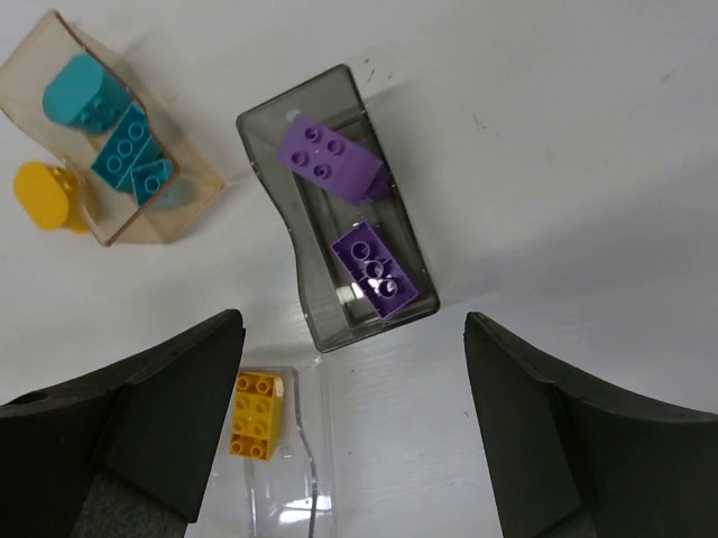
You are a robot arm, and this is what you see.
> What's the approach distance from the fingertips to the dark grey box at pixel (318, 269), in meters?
The axial distance from the jaws to the dark grey box at pixel (318, 269) is 0.116 meters.
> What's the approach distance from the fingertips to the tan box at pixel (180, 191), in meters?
The axial distance from the jaws to the tan box at pixel (180, 191) is 0.173 meters.
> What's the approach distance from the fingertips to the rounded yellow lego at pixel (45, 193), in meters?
The axial distance from the jaws to the rounded yellow lego at pixel (45, 193) is 0.188 meters.
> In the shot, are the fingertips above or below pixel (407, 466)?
The fingertips appear above pixel (407, 466) in the shot.
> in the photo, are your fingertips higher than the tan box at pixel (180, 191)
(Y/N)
N.
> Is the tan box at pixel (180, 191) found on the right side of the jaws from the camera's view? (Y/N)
N
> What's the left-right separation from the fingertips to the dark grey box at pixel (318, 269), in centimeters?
The left/right displacement of the dark grey box at pixel (318, 269) relative to the tool tip is 3.1 centimeters to the left.
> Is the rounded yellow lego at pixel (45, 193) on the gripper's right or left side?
To bring the tool in line with the rounded yellow lego at pixel (45, 193), nudge it left.
